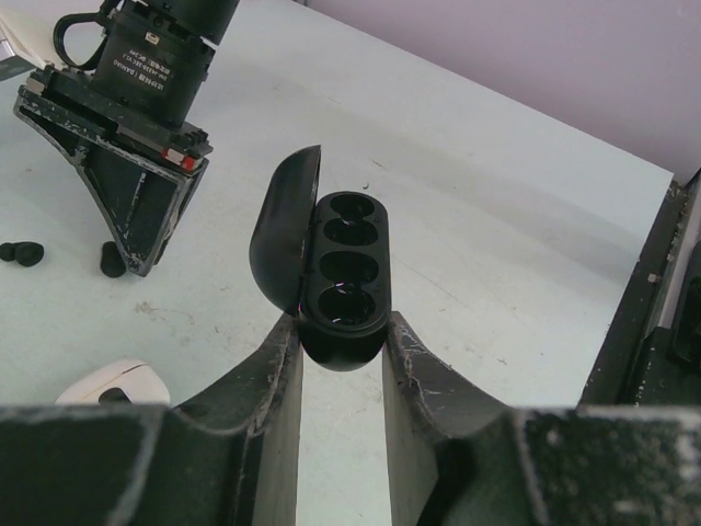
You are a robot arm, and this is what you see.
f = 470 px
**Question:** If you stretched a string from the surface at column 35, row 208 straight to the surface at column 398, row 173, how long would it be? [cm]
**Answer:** 32.6 cm or so.

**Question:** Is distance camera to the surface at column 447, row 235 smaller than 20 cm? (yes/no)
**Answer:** no

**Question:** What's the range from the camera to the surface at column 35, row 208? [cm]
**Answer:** I'd say 36.8 cm.

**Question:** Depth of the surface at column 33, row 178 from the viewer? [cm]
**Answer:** Depth: 39.2 cm.

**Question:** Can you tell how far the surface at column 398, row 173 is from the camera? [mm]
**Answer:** I'd say 493 mm.

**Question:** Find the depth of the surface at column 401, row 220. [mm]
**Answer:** I'd estimate 437 mm.

